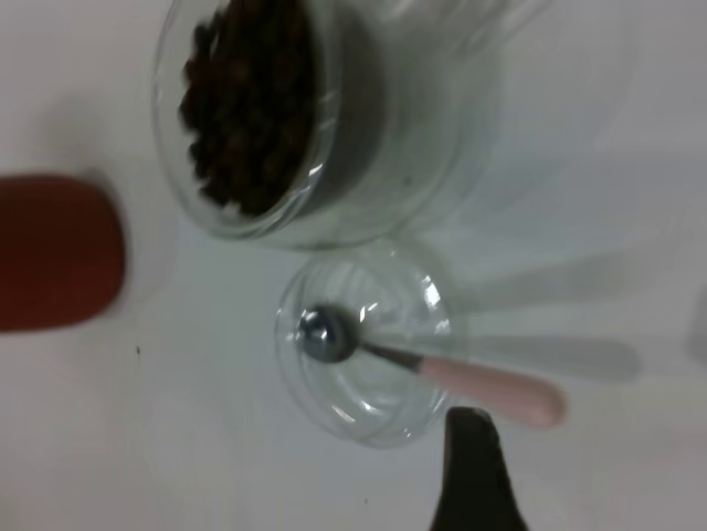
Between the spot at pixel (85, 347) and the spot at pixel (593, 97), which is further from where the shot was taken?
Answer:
the spot at pixel (85, 347)
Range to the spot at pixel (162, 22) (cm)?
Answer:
approx. 36.0 centimetres
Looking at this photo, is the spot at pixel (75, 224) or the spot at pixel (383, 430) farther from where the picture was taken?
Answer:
the spot at pixel (75, 224)
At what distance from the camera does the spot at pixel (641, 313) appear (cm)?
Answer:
approx. 21.2 centimetres
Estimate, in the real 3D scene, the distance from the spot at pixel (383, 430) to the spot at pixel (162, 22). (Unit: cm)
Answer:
approx. 24.1 centimetres
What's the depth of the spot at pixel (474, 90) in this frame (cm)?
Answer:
approx. 24.3 centimetres
